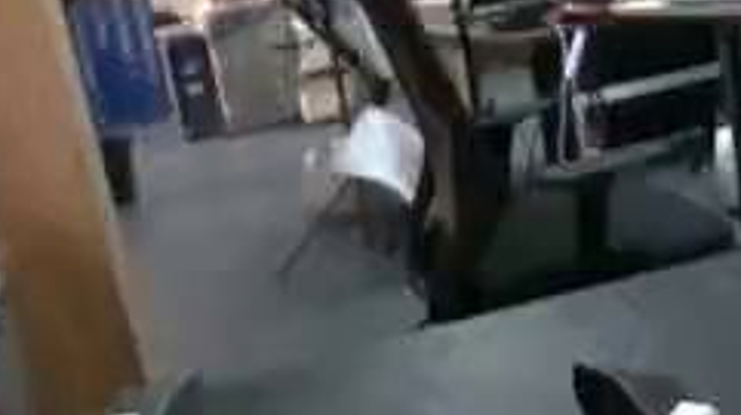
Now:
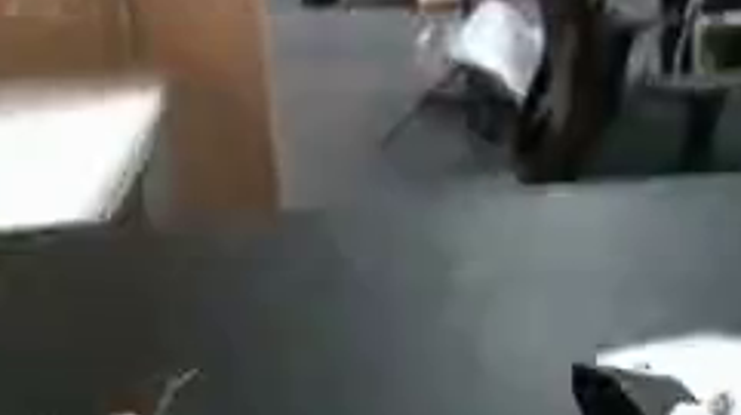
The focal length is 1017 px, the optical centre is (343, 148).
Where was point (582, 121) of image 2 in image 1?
[471, 221]
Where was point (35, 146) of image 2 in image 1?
out of view
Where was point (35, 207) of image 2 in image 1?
out of view
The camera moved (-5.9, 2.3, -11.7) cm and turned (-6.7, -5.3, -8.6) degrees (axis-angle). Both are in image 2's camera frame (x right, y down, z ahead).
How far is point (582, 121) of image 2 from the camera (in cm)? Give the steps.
In image 1: (471, 221)
Lens distortion: small
With the camera's turn undone = (471, 221) rotated by (6.7, 5.3, 8.6) degrees = (564, 128)
Parallax in x = 564 - 582 = -18 px
Pixels from centre = 564 - 343 = 221 px
Depth = (focal length · move right - pixels from centre · move ahead) / parallax = (1017 · (-5.9) - 221 · (-11.7)) / (-18) = (-6000.3 - (-2585.7)) / (-18) = -3414.6 / (-18) = 189.7 cm
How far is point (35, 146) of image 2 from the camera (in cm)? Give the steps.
In image 1: out of view, so can't triangulate
Depth by eye ≈ 103.4 cm
